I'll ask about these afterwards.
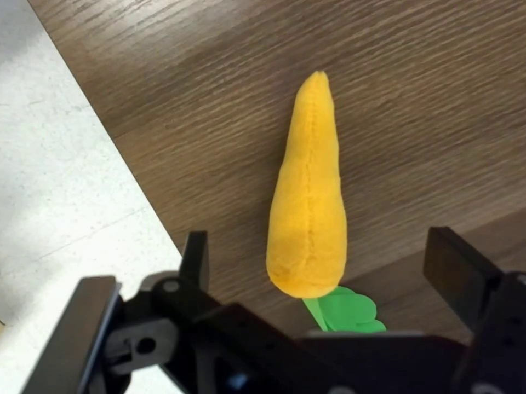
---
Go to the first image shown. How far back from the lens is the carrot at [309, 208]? Around 7.2 in.
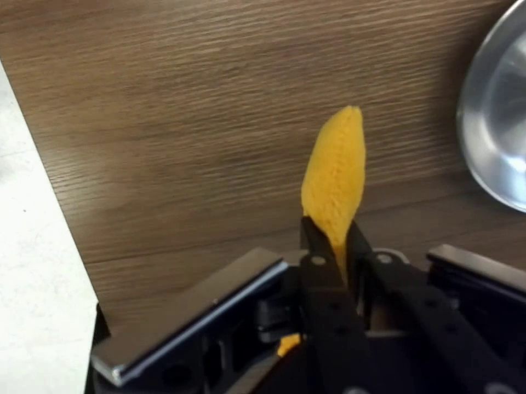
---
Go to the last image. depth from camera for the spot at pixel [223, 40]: Around 9.2 in.
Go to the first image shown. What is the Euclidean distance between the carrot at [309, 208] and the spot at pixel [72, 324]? Around 4.5 in.
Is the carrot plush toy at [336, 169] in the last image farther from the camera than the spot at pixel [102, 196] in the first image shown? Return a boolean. False
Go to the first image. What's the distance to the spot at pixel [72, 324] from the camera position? Around 3.6 in.
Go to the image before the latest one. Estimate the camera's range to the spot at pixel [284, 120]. Around 8.5 in.
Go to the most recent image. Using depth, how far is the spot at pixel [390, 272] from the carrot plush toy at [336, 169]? Around 1.9 in.
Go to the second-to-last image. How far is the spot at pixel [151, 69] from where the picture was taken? Around 8.2 in.
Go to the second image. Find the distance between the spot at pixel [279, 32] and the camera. Around 9.0 in.
